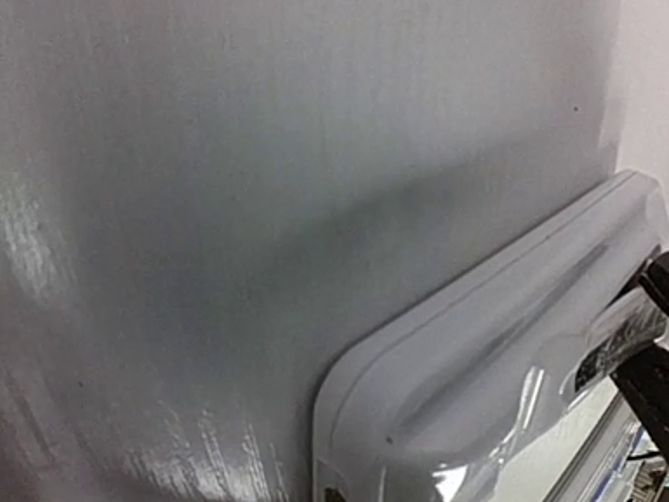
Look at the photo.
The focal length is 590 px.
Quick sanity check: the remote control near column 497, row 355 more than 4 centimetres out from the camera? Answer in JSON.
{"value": true}

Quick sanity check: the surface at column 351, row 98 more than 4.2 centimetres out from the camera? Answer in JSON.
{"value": true}

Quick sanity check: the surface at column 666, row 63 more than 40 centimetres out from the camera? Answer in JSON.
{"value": false}

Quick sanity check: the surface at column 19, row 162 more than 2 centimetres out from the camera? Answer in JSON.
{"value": true}

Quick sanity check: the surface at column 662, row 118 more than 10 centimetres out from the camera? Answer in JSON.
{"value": true}

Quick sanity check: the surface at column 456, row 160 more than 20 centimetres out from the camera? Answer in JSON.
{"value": false}

